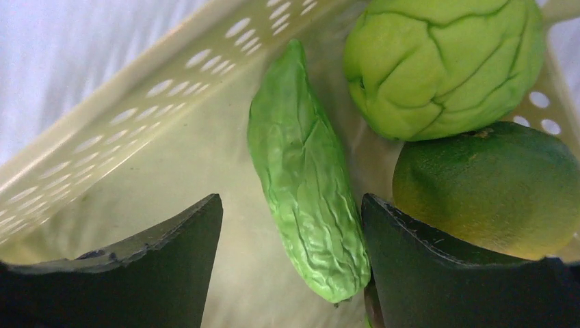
Pushing the round pale green fruit near (441, 61) over toward the long wrinkled green vegetable near (305, 178): left or right, camera view?
left
Which half of the photo could you skip when looking for the round pale green fruit near (441, 61), right or left?
left
